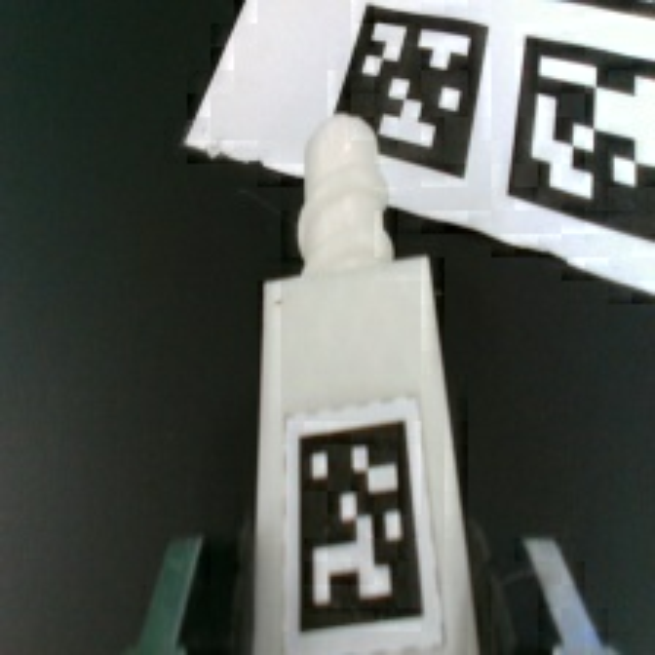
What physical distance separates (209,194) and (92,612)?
0.265 ft

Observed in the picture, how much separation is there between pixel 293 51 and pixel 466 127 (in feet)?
0.227

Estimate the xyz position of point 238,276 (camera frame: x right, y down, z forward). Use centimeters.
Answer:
(-3.0, -0.8, 14.5)

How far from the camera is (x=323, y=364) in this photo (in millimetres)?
85

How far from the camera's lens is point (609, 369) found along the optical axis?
0.119 meters

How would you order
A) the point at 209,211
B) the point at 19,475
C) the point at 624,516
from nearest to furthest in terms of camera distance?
1. the point at 624,516
2. the point at 19,475
3. the point at 209,211

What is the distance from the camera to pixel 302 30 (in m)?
0.185

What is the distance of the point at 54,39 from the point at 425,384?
20.1cm

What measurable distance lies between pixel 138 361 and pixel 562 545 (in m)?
0.117

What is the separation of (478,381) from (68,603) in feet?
0.357

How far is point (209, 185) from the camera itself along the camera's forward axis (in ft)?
0.528

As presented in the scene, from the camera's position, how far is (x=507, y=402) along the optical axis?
0.391ft

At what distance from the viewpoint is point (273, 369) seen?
0.087 meters

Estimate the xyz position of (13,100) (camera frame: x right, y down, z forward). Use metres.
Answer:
(-0.133, -0.052, 0.193)

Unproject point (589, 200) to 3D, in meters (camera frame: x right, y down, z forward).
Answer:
(0.076, -0.020, 0.138)

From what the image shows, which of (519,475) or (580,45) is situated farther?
(580,45)

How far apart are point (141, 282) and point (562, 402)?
0.125 m

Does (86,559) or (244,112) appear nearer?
(86,559)

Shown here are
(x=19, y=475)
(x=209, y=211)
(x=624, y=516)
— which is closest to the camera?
(x=624, y=516)

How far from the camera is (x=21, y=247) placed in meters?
0.162

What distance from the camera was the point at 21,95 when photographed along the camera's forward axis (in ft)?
0.636

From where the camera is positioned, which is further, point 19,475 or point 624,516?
point 19,475

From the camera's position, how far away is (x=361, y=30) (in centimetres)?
18.0
